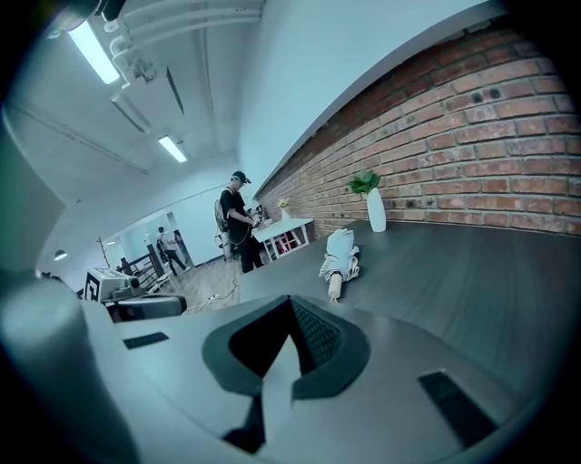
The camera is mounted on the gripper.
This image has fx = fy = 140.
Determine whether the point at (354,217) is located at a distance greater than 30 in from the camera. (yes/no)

yes

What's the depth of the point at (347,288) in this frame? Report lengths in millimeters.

around 345 mm

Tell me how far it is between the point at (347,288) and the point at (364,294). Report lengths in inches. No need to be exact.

around 2 in

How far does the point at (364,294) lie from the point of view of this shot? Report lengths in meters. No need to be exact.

around 0.30 m

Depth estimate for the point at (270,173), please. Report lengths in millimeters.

around 1773 mm

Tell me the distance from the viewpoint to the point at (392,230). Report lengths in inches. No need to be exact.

around 22 in

